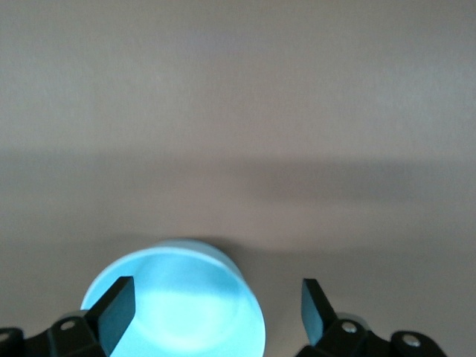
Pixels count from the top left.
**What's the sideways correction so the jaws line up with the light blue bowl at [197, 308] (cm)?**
Left by 2.2 cm

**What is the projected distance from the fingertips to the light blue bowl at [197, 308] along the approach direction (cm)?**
5.7 cm

